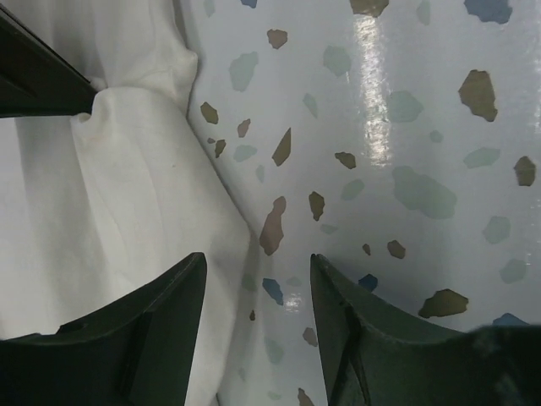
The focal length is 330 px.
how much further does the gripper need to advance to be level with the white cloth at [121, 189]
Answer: 2.0 inches.
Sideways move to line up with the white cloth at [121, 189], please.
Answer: 3.1 inches left.
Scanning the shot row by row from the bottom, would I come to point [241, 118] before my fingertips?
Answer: No.
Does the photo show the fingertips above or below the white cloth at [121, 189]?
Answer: Below.
